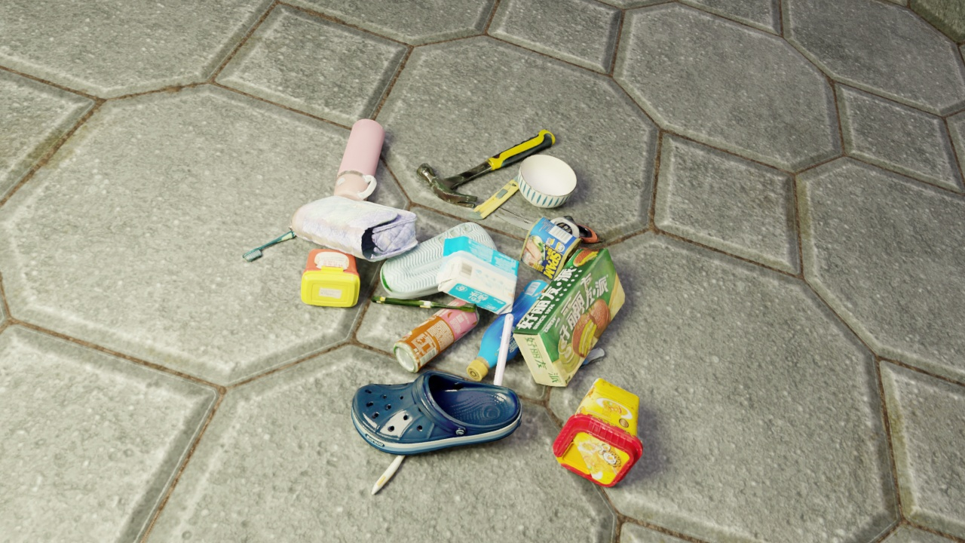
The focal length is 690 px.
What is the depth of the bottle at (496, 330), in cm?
114.8
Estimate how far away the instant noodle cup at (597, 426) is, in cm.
105.4
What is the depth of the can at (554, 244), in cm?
125.0
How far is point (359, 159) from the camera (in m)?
1.261
